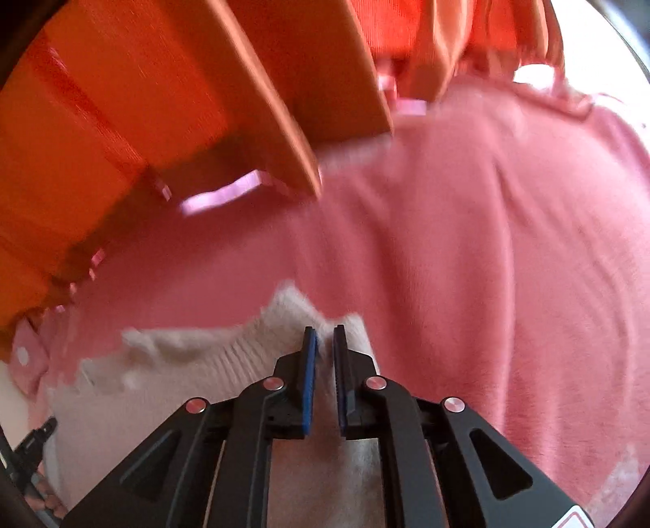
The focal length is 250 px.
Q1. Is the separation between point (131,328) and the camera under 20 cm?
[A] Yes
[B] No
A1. [B] No

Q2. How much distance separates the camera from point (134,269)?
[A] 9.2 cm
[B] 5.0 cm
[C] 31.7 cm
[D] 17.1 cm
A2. [C] 31.7 cm

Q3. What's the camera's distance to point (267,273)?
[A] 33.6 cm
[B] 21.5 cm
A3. [B] 21.5 cm

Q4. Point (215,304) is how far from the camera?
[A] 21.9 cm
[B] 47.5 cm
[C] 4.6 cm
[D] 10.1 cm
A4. [A] 21.9 cm

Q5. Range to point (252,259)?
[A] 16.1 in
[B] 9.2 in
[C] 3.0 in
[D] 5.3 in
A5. [B] 9.2 in

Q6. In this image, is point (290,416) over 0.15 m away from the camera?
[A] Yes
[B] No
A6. [B] No

